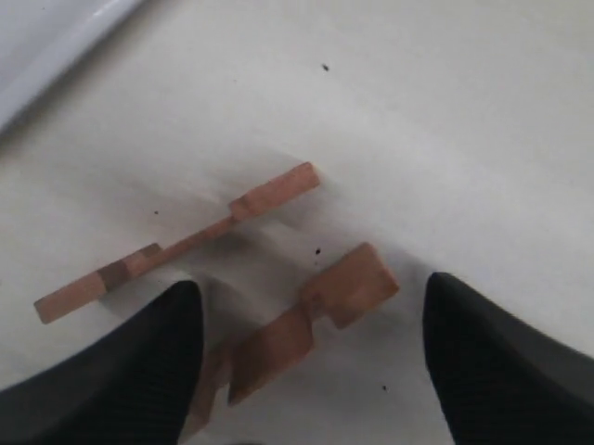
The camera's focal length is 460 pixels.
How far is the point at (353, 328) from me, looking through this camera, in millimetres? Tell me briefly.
Along the camera's viewing axis, the point at (353, 328) is 130 millimetres out.
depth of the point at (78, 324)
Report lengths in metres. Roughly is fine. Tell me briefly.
In camera coordinates, the point at (78, 324) has a depth of 0.13 metres.
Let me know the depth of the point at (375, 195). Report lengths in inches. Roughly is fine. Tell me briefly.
The point at (375, 195) has a depth from the camera of 5 inches.
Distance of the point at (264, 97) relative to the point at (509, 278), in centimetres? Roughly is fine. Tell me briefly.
Straight-line distance, the point at (509, 278) to the point at (264, 97): 8 centimetres.
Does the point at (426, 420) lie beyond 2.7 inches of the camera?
Yes
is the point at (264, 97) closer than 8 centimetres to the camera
No
